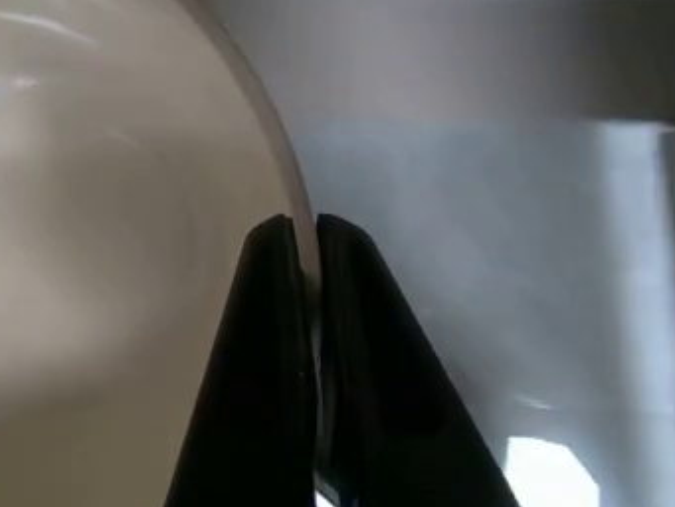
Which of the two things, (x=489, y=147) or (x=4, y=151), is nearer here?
(x=4, y=151)

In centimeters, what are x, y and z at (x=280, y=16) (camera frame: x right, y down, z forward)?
(-4.4, -17.5, 47.7)

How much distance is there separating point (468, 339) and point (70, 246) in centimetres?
47.9

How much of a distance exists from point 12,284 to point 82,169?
39 mm

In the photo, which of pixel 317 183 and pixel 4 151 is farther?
pixel 317 183

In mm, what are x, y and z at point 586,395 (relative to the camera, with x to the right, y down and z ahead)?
(220, 127, 609)

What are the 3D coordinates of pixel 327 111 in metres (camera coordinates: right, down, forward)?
(-0.009, -0.104, 0.480)

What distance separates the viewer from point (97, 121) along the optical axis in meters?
0.170

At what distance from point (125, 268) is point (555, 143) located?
1.611 ft

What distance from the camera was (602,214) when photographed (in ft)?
1.942

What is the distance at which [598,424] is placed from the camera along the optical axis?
611 mm

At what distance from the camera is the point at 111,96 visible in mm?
164

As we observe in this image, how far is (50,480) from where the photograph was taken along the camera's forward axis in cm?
16.0

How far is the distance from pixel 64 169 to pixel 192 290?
0.050 metres

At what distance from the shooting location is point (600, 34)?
0.464m

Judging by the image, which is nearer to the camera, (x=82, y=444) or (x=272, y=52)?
(x=82, y=444)

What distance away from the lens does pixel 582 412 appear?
610mm

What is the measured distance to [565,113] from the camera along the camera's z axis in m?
0.472

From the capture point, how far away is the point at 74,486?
15.9cm

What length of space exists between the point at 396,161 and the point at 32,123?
0.449 m

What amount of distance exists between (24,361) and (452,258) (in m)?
0.468
